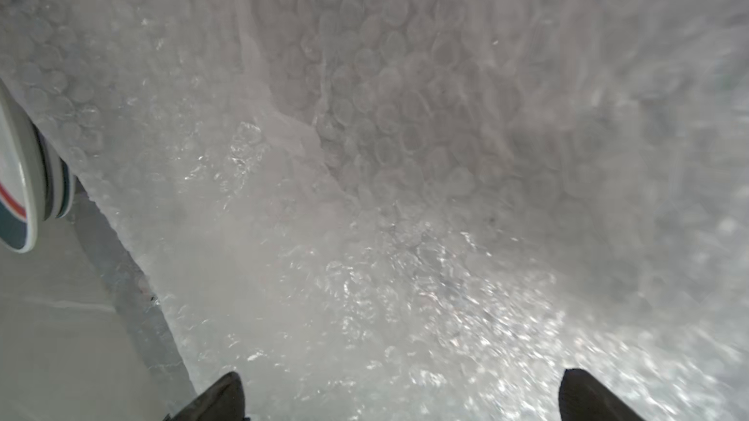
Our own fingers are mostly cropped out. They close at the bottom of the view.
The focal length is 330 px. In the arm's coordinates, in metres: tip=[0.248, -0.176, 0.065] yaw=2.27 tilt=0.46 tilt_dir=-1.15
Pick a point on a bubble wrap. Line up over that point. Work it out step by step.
Bubble wrap: at (445, 168)
Spot straight below the gripper: (456, 302)
Gap right in the picture ≈ -0.006 m
Gap up in the picture ≈ 0.055 m
Picture right, in the arm's axes = (cos(yaw), sin(yaw)) = (cos(2.27), sin(2.27)) = (-0.644, 0.765)
Picture up, in the arm's axes = (-sin(yaw), cos(yaw)) = (-0.765, -0.644)
Move = gap right * picture right + gap up * picture up = -0.006 * (-0.644, 0.765) + 0.055 * (-0.765, -0.644) = (-0.038, -0.040) m
Target = tip + move = (0.248, -0.176) + (-0.038, -0.040) = (0.210, -0.216) m
Length of the move = sqrt((-0.038)^2 + (-0.040)^2) = 0.055 m
Lined up before moving (within 0.02 m)? 0.055 >= 0.02, so no
